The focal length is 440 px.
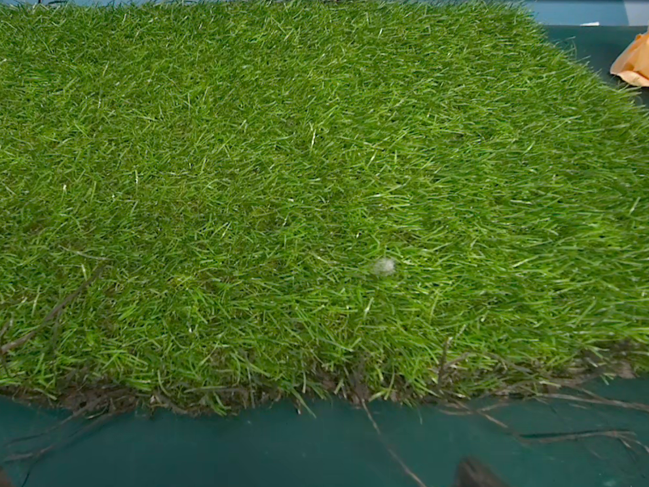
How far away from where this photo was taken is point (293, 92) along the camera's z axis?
0.264 metres

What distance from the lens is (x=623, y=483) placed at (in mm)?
177

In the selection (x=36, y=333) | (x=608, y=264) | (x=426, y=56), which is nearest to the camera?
(x=36, y=333)

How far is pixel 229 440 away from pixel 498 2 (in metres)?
0.359

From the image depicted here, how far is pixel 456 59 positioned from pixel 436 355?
201 mm

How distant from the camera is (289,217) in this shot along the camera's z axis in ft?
0.685

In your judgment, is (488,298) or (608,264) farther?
(608,264)

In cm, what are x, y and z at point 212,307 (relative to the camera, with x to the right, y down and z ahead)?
(-4.7, 2.5, 17.5)

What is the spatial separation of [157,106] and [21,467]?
17.9cm

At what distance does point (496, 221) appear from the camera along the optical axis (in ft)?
0.749

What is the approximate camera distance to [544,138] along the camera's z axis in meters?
0.271

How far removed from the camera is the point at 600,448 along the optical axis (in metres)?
0.182

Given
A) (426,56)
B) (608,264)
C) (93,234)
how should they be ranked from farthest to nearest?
(426,56) > (608,264) > (93,234)

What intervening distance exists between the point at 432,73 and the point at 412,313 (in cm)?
16.8

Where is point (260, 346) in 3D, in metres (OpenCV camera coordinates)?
(-0.026, 0.037, 0.170)

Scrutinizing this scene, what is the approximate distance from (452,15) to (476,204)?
7.11 inches

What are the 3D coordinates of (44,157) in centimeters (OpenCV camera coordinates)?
(-14.7, -4.2, 20.4)

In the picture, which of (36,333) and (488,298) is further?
(488,298)

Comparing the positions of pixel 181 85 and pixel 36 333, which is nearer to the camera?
pixel 36 333

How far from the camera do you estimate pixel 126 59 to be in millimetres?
261

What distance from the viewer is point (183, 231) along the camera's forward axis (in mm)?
193

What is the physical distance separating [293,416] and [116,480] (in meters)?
0.064

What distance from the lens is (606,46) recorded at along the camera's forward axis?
0.364 metres
